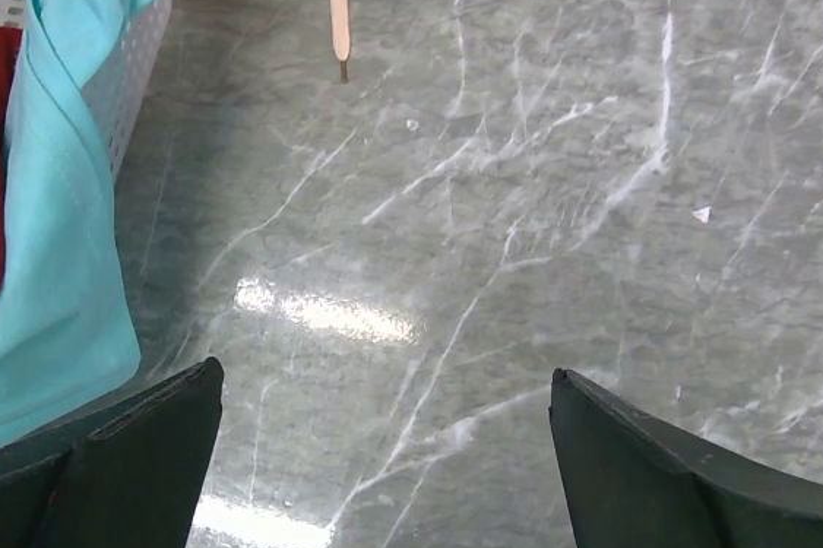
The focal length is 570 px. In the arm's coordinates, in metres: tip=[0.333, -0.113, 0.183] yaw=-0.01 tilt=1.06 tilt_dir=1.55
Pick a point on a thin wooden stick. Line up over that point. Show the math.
Thin wooden stick: pixel (338, 16)
Going straight down, the gripper lands at: (389, 398)
Gap right in the picture ~ -0.035 m
Gap up in the picture ~ 0.231 m
Picture right, in the arm's axes = (cos(yaw), sin(yaw)) = (cos(-0.01), sin(-0.01)) = (1.000, -0.010)
Picture up, in the arm's axes = (-sin(yaw), cos(yaw)) = (0.010, 1.000)
Move = gap right * picture right + gap up * picture up = -0.035 * (1.000, -0.010) + 0.231 * (0.010, 1.000) = (-0.033, 0.231) m
New position = tip + move = (0.333, -0.113) + (-0.033, 0.231) = (0.300, 0.118) m
Length of the move = sqrt((-0.033)**2 + 0.231**2) = 0.233 m
Lined up already (within 0.02 m)? 0.233 >= 0.02, so no
